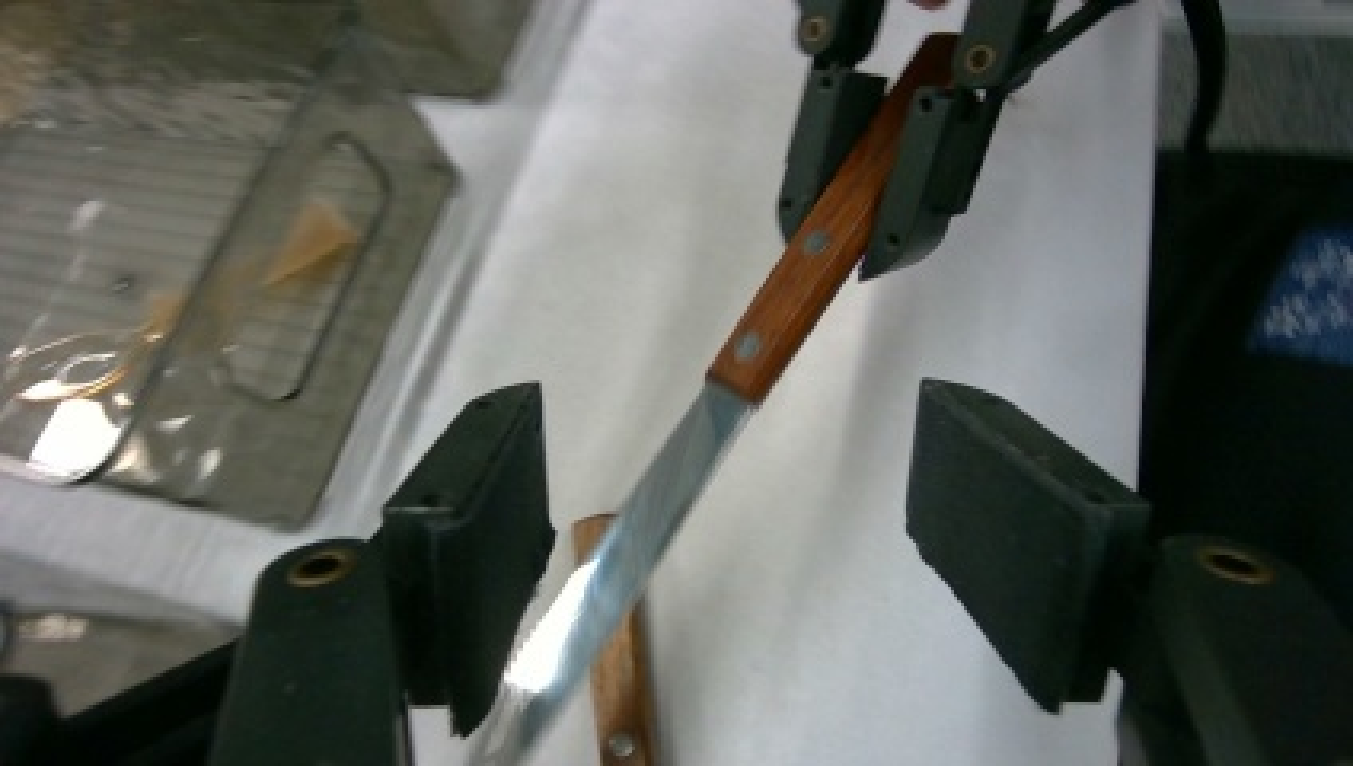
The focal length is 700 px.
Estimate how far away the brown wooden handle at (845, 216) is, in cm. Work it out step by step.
Actual size ~ 1.2 cm
Edges: (821, 200), (869, 232)
Size in pixels = sqrt((869 - 821)**2 + (232 - 200)**2) = 58 px
Depth = focal length * actual size / size in pixels = 700 * 1.2 / 58 = 14.5 cm
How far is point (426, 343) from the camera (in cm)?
24.7
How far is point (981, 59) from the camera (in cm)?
13.2
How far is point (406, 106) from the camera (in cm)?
23.4
